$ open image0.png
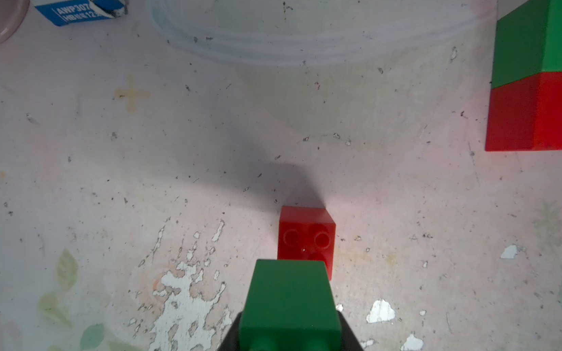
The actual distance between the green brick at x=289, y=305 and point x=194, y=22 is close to 0.165 m.
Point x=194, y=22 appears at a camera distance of 0.153 m.
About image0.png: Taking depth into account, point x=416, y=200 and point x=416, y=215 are 0.010 m apart.
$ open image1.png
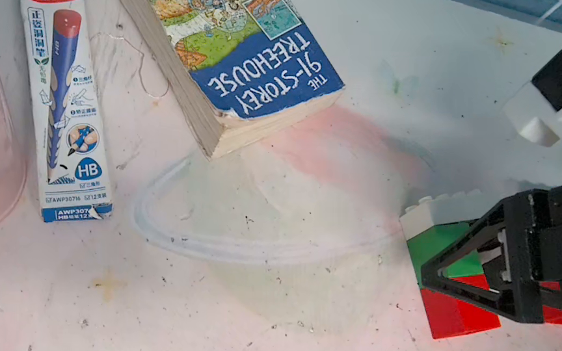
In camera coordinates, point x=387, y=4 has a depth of 0.511 m.
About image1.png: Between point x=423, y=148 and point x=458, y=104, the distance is 0.073 m.
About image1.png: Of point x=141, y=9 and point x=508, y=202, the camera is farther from point x=141, y=9.
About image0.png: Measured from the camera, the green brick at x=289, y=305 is 0.075 m away.
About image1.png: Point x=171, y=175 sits 0.331 m from the camera.
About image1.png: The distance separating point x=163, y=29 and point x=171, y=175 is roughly 0.102 m.
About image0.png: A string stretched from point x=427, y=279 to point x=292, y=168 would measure 0.124 m.
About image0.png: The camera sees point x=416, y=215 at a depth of 0.157 m.
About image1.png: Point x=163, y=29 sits 0.343 m from the camera.
